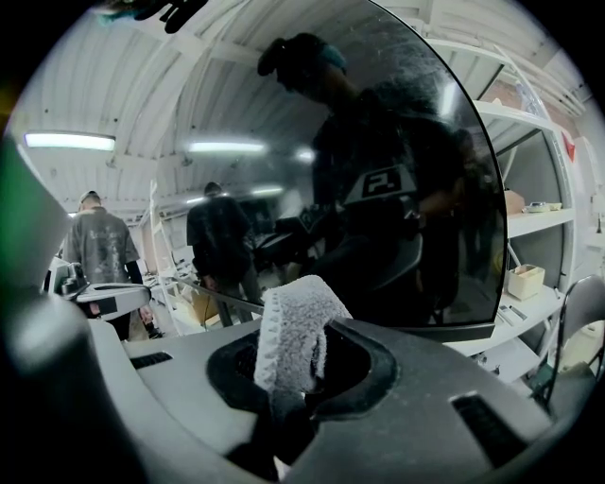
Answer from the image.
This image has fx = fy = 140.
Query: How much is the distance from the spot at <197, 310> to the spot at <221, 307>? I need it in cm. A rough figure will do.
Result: 52
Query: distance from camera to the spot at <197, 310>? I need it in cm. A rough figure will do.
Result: 89
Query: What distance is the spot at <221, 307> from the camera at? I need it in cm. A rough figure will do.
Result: 63
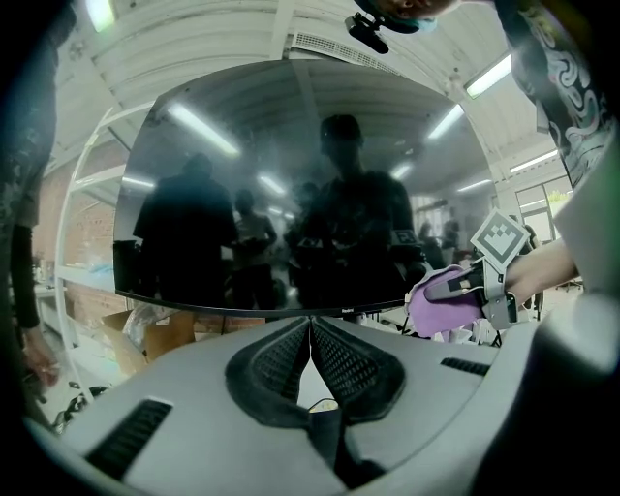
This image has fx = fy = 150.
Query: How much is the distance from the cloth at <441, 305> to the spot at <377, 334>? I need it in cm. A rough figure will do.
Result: 24
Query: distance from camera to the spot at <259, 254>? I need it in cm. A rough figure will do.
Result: 26
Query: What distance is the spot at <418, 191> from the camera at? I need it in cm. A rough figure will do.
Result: 23
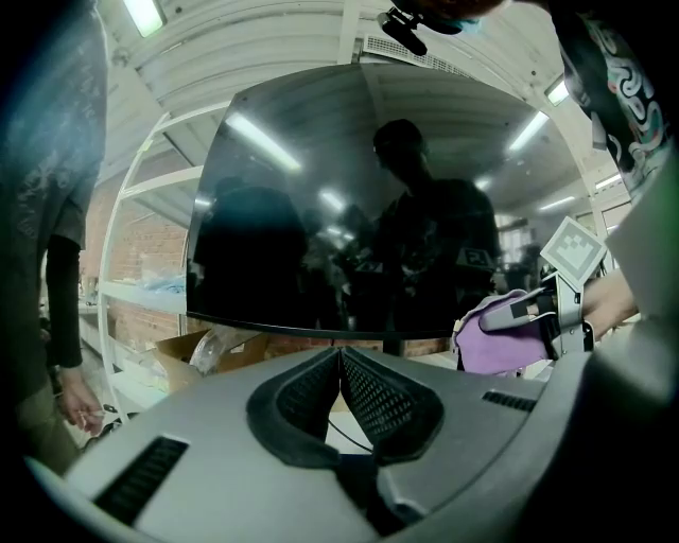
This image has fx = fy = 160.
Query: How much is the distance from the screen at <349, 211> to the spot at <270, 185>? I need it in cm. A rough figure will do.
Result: 18
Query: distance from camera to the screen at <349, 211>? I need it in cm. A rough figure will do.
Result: 25
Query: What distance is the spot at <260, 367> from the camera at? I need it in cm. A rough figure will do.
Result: 7
